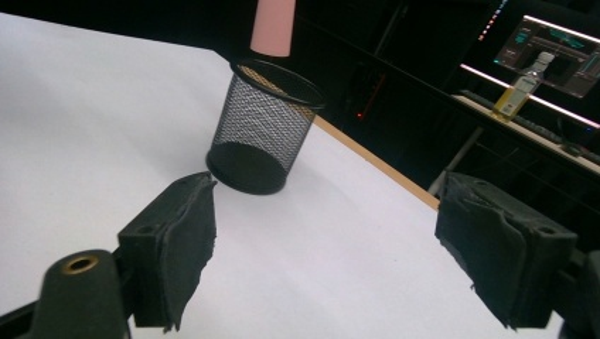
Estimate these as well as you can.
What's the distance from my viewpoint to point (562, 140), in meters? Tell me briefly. Measured from the camera, point (562, 140) is 1.242 m away.
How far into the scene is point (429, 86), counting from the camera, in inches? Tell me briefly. Point (429, 86) appears at a camera distance of 42.0 in.
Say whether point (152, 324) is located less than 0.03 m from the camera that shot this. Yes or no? No.
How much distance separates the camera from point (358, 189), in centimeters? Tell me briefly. From where the picture was taken, point (358, 189) is about 37.6 cm away.
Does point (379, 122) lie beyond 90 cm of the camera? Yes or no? Yes.
